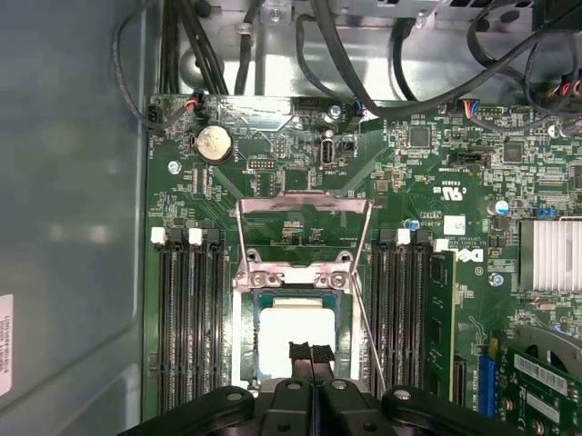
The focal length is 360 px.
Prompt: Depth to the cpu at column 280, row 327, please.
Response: roughly 20.8 centimetres

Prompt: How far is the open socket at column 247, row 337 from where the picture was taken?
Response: roughly 21.3 centimetres

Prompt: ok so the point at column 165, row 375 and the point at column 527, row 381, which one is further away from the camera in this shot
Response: the point at column 165, row 375

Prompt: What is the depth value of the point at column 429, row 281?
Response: roughly 21.0 centimetres

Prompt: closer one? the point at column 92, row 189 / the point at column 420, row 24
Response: the point at column 92, row 189

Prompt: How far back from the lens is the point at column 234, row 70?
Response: roughly 23.3 centimetres

